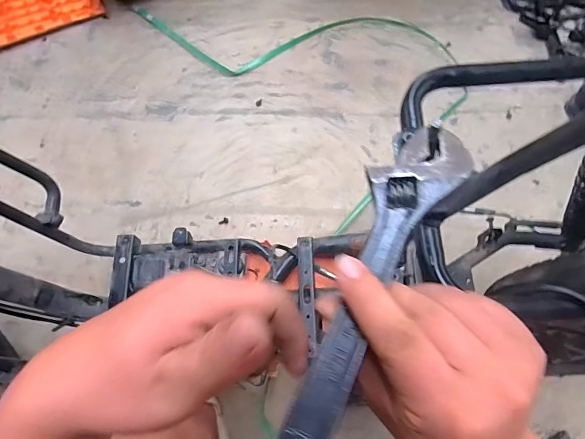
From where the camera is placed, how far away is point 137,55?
3.927 ft

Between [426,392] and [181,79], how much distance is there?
3.776 ft

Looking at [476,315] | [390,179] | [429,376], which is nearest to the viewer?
[429,376]

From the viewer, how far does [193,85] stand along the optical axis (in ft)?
3.809

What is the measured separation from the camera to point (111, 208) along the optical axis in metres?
0.999

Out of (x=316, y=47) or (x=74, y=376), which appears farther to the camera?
(x=316, y=47)

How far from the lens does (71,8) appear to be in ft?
4.167

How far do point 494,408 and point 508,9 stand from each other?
1.391 metres

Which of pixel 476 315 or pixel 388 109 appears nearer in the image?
pixel 476 315

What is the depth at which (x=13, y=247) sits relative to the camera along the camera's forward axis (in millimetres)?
954

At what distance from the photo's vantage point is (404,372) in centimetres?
17.5

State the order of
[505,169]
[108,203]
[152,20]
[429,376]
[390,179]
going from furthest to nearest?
1. [152,20]
2. [108,203]
3. [505,169]
4. [390,179]
5. [429,376]

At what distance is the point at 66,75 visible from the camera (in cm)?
119.0

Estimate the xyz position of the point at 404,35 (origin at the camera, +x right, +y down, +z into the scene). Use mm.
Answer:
(317, -511, 1202)

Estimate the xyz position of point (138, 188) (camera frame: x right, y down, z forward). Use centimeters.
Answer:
(-37.6, -7.1, 101.9)

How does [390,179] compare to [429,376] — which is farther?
[390,179]

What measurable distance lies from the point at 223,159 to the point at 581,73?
32.48 inches

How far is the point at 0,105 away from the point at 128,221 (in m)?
0.510

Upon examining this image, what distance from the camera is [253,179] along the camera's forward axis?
3.405ft

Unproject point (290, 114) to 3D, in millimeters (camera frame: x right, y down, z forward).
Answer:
(-4, -272, 1110)

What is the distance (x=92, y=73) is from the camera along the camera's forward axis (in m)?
1.182

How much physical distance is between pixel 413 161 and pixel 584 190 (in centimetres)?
42.4

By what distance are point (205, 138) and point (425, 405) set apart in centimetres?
100.0
